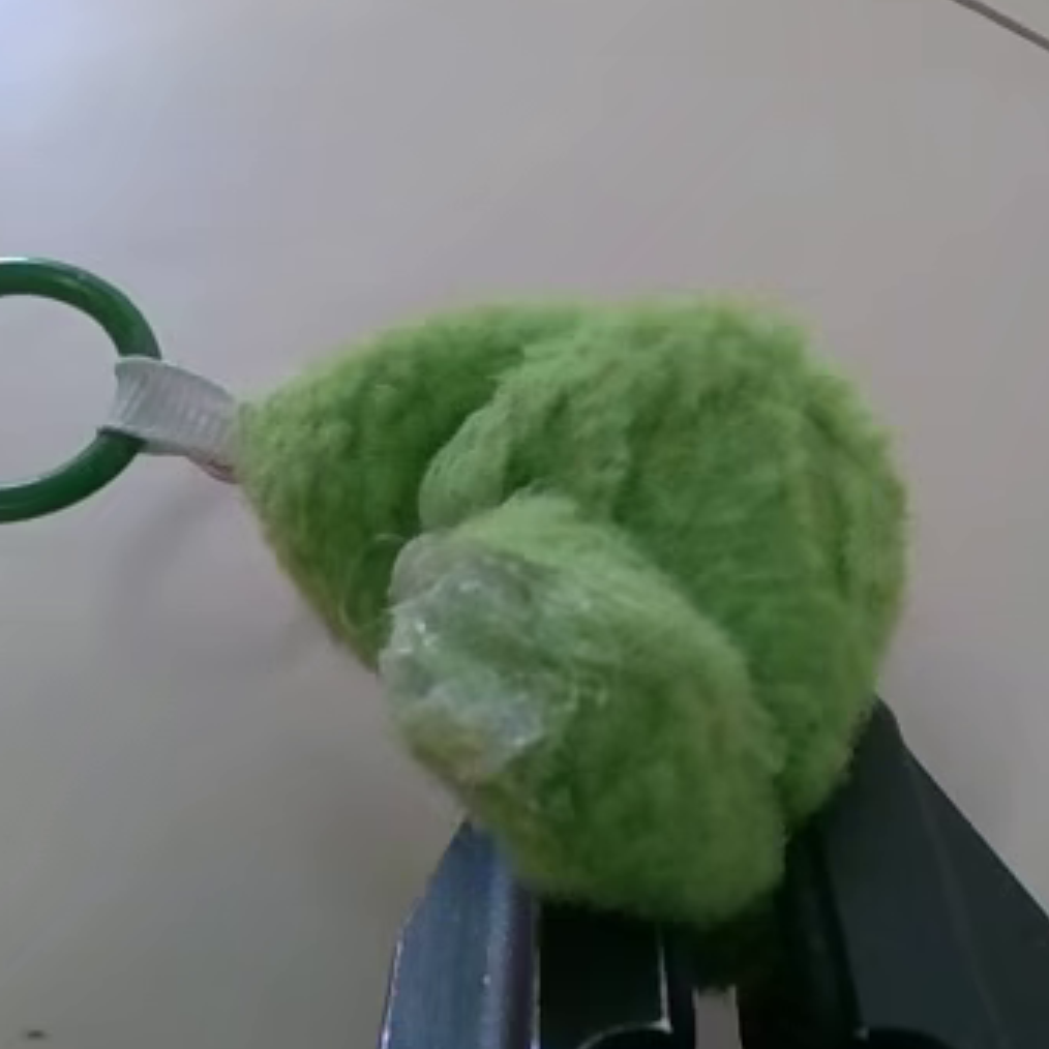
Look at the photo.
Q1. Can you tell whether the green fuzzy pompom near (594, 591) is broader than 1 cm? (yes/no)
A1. yes

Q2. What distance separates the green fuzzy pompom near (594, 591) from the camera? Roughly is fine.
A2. around 6 cm

